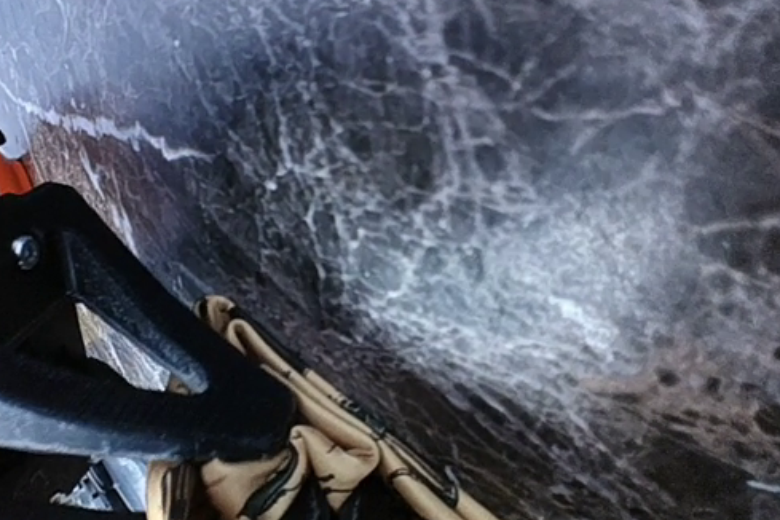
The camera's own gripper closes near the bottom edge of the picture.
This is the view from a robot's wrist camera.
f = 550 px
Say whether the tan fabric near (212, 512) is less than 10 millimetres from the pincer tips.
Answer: nope
